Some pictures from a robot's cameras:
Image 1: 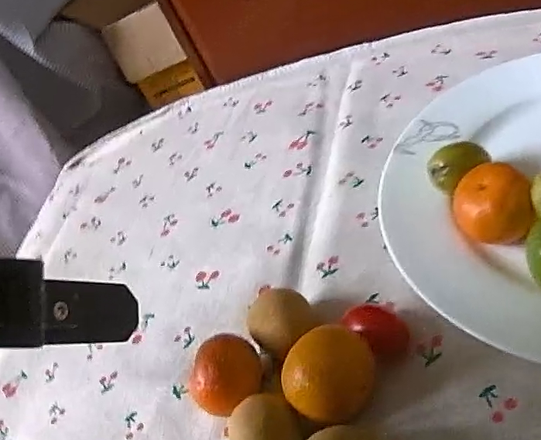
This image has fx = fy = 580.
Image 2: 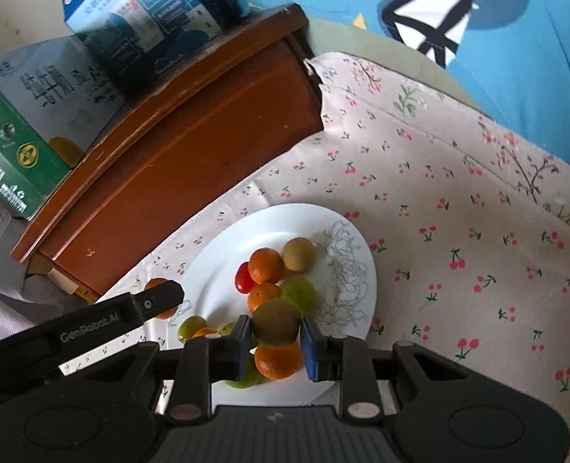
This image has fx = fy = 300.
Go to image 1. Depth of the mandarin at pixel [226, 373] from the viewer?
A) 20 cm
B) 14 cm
A
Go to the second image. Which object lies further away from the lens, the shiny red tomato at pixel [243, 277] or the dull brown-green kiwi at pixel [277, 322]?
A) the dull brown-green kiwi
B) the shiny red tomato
B
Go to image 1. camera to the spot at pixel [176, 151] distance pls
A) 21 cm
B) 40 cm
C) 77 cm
B
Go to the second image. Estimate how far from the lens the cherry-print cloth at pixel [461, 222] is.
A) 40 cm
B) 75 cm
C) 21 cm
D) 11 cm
C
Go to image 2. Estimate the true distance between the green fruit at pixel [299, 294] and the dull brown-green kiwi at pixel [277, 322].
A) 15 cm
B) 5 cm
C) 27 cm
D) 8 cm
D
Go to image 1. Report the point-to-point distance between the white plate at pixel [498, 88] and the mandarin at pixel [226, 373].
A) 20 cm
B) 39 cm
A
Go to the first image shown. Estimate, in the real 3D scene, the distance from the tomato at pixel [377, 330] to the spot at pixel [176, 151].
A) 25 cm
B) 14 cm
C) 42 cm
A
